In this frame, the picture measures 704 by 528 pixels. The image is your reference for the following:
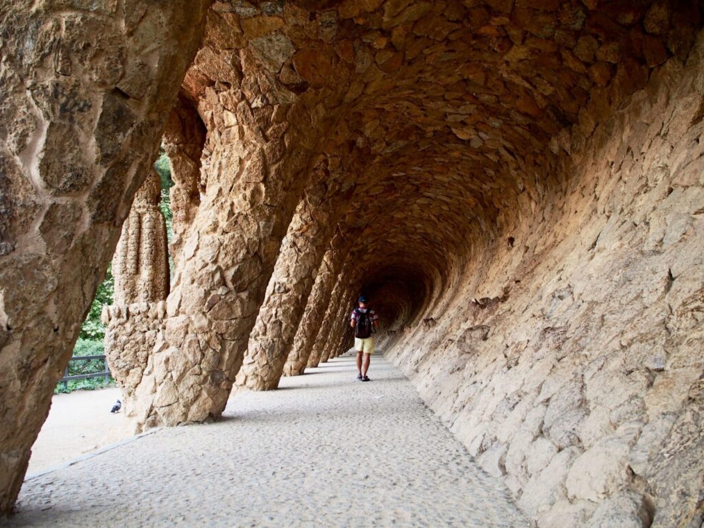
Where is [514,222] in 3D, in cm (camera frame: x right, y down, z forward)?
(227, -58, 779)

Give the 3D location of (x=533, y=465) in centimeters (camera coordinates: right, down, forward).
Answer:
(86, 95, 264)

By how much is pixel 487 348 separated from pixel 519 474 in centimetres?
254

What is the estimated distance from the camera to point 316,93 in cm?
457

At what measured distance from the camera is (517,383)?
3.65m

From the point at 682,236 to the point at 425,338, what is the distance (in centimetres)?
757

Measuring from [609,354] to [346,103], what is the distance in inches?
125

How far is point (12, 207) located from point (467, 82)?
456 cm

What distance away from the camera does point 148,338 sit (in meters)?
5.88

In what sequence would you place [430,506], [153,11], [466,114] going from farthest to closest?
1. [466,114]
2. [430,506]
3. [153,11]

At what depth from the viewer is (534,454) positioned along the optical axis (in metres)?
2.70

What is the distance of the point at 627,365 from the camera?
2.62m

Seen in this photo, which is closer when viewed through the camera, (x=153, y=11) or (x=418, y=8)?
(x=153, y=11)

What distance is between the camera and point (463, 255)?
12.2 meters

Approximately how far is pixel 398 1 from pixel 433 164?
432cm

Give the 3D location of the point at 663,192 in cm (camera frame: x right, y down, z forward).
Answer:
(200, -46, 359)

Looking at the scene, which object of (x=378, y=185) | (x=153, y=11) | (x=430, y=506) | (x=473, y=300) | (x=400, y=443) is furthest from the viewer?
(x=378, y=185)

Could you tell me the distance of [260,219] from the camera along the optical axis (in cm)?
490

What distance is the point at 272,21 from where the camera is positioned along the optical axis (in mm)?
3961

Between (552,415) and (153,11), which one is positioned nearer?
(153,11)

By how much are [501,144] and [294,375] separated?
567 centimetres

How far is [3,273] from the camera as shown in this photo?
76.1 inches

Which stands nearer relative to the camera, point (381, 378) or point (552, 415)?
point (552, 415)
